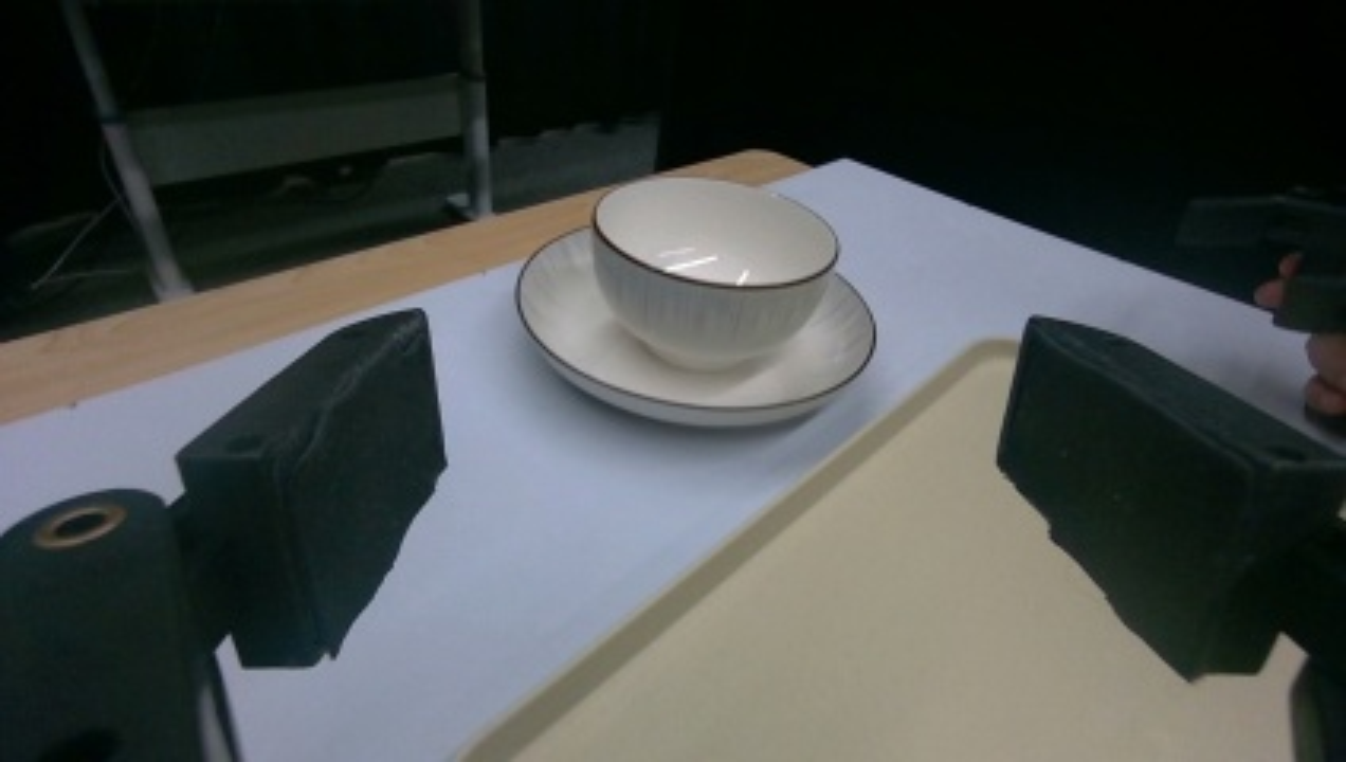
[request] Distance between the plate at pixel 788,373 and the tray lip at pixel 515,728 please
[reply] Best guess: 215 mm.
[request] gripper aperture needed for the bowl?
[reply] Best guess: 102 mm.
[request] So how far away from us is the bowl in this picture?
[reply] Maybe 371 mm.
